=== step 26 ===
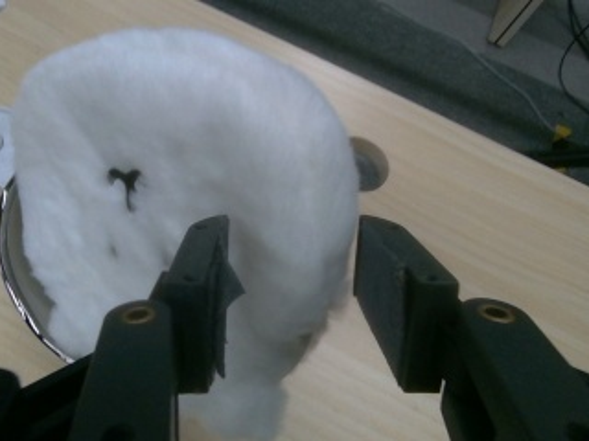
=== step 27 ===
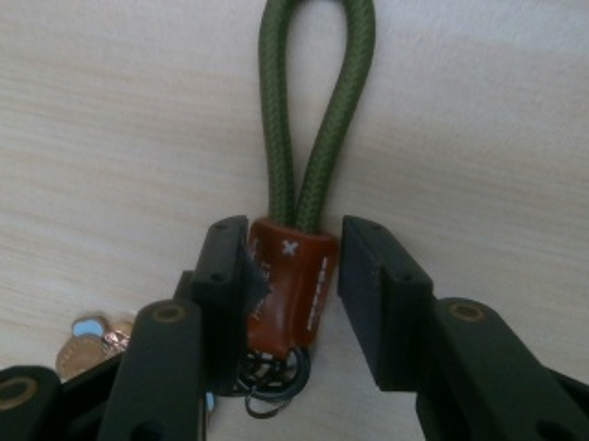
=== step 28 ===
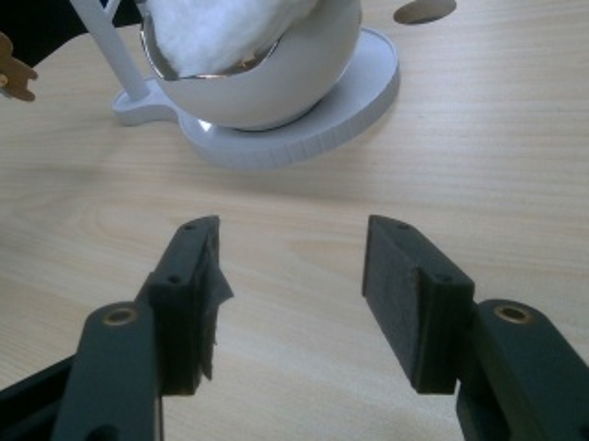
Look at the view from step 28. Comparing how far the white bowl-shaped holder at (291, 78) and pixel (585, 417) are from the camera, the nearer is pixel (585, 417).
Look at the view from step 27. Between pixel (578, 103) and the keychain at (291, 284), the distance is 0.082 m.
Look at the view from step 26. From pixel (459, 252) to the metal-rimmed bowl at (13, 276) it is 0.276 m.
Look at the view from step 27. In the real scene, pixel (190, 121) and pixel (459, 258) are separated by 0.086 m, point to point.
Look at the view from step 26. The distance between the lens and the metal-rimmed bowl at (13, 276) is 0.161 m.
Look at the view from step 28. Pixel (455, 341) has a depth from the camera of 0.077 m.
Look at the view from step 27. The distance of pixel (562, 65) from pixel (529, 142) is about 0.019 m.
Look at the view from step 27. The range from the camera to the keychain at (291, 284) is 0.091 m.
